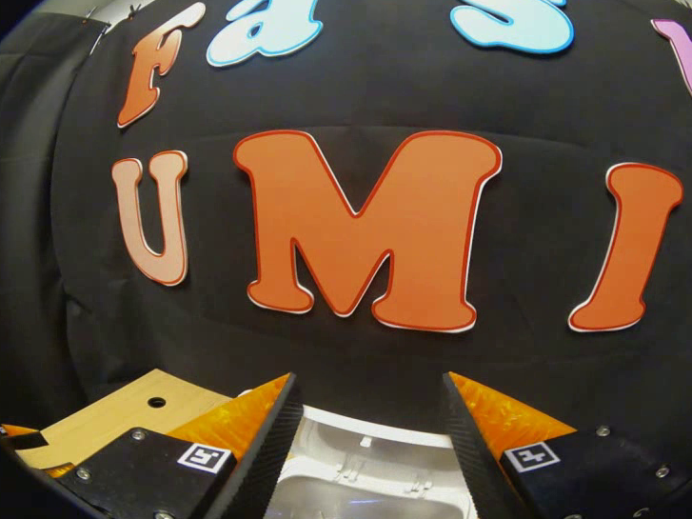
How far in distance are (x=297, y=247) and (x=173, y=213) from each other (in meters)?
0.27

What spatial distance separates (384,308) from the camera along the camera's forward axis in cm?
41.7

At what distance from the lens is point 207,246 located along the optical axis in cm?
48.3

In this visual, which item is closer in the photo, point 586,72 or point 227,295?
point 586,72

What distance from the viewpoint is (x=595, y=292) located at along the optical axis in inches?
12.48

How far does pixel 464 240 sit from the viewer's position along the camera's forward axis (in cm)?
35.3

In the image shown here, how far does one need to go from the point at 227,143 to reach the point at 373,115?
226 mm

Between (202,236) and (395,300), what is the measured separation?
13.35 inches

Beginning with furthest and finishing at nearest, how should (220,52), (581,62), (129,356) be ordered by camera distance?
(129,356)
(220,52)
(581,62)

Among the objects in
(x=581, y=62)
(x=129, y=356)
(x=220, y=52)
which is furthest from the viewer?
(x=129, y=356)

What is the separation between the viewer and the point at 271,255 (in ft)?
1.45

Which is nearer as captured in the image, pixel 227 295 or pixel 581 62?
pixel 581 62

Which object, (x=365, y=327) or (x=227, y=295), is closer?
(x=365, y=327)

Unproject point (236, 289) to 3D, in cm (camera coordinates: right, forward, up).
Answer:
(-18.8, 49.6, -6.0)

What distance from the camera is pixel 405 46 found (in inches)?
11.45

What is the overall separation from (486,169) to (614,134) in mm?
199

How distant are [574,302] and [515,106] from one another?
30.9 cm

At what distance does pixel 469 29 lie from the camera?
25.4cm

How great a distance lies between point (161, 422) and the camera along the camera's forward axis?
54.7 cm

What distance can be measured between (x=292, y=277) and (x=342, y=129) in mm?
246

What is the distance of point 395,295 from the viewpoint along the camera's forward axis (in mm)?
405

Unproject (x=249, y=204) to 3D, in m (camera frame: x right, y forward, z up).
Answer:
(-0.143, 0.427, 0.091)

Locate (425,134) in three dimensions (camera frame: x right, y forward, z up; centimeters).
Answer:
(9.1, 32.2, 16.7)
